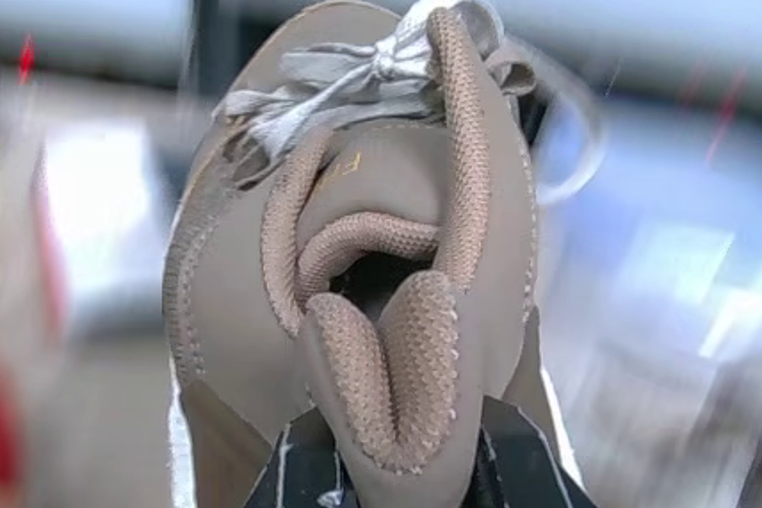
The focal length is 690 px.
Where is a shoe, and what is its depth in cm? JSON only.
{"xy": [397, 129], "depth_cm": 11.2}
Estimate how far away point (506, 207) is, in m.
0.098
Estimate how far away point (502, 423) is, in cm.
7.4
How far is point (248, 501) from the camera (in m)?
0.066
